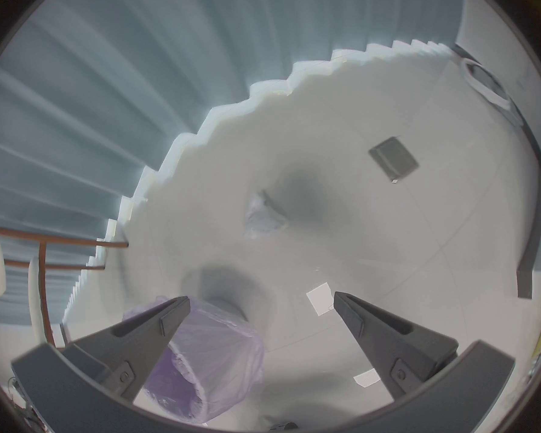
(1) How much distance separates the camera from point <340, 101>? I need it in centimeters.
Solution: Close to 43.6 centimeters.
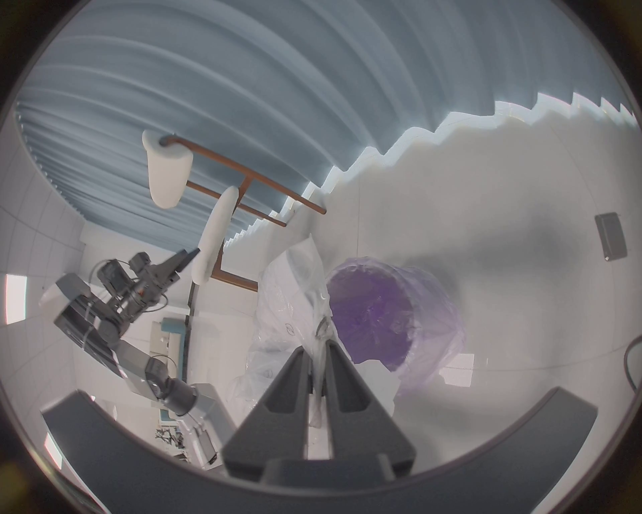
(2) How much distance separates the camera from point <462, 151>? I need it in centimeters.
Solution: Close to 41.8 centimeters.
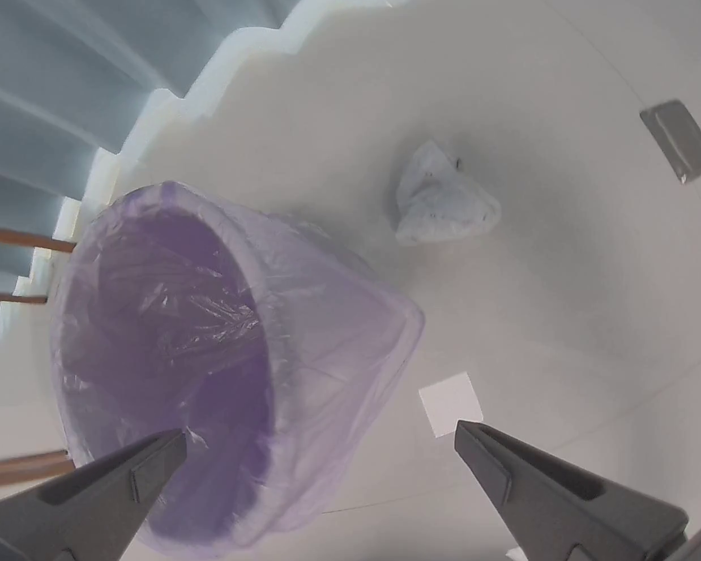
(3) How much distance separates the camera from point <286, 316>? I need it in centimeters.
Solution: Close to 12.2 centimeters.
